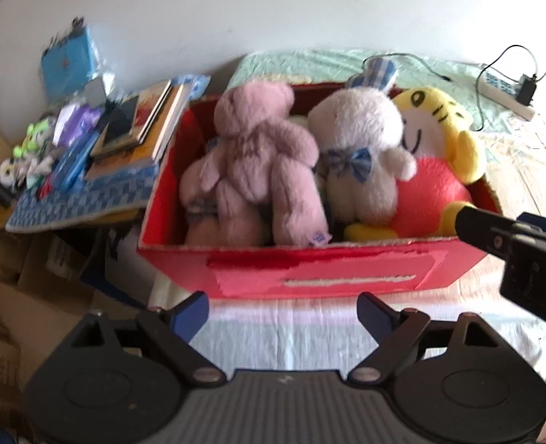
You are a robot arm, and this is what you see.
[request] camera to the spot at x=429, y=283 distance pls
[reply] It's 23.7 cm away.
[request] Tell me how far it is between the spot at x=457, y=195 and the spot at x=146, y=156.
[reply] About 46.0 cm, straight-line.
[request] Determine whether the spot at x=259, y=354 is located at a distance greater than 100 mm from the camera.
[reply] Yes
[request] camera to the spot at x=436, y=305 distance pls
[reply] Roughly 24.9 cm from the viewpoint.
